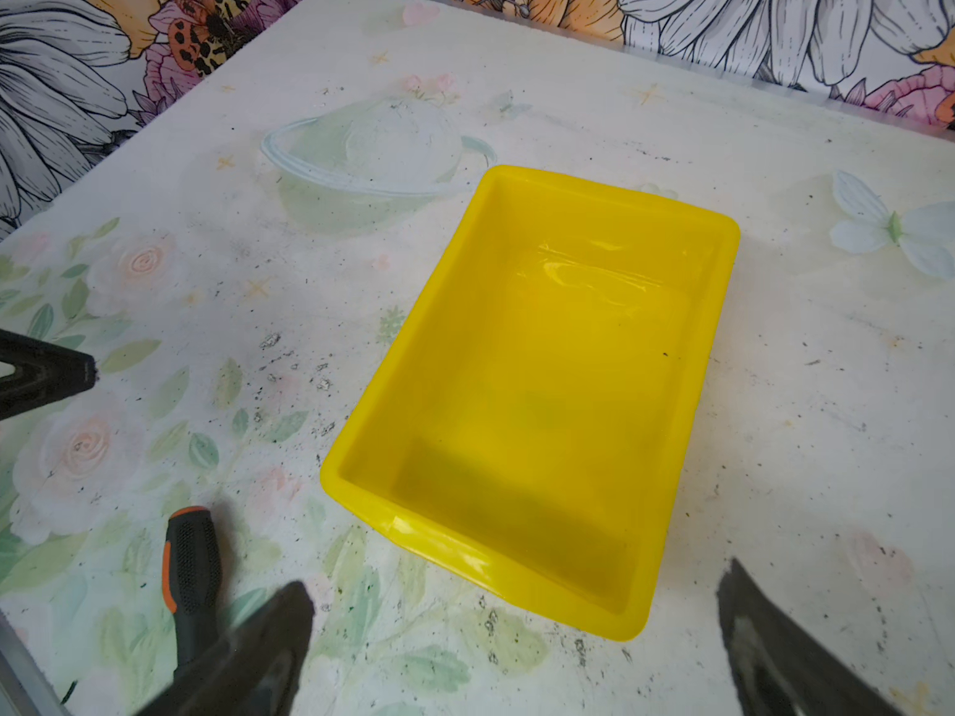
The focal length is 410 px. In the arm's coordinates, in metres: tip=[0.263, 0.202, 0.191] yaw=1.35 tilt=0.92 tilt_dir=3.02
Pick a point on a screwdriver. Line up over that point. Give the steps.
Screwdriver: pixel (190, 585)
Spot straight below the gripper: (540, 588)
Gap right in the image: about -0.221 m
Gap up in the image: about 0.001 m
Image right, in the arm's axes = (cos(yaw), sin(yaw)) = (cos(1.35), sin(1.35)) = (0.219, 0.976)
Image up, in the arm's axes = (-sin(yaw), cos(yaw)) = (-0.976, 0.219)
Move = gap right * image right + gap up * image up = -0.221 * (0.219, 0.976) + 0.001 * (-0.976, 0.219) = (-0.049, -0.215) m
Goal = tip + move = (0.263, 0.202) + (-0.049, -0.215) = (0.214, -0.013) m
Length of the move = sqrt((-0.049)^2 + (-0.215)^2) = 0.221 m
Lined up to begin with (within 0.02 m)? 0.221 >= 0.02, so no
